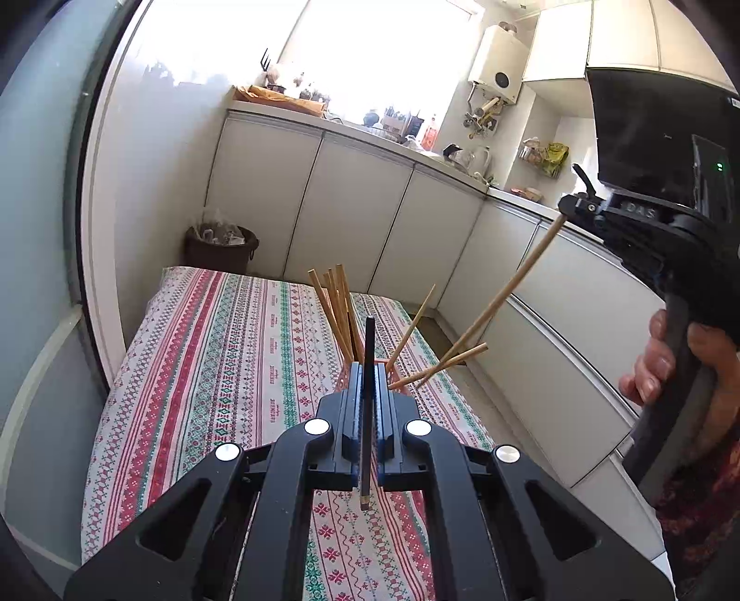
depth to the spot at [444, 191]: 1.190 metres
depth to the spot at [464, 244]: 1.354 metres
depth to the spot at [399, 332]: 0.667 metres
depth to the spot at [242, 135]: 0.872 metres
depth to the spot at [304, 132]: 0.931 metres
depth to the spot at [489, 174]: 1.591 metres
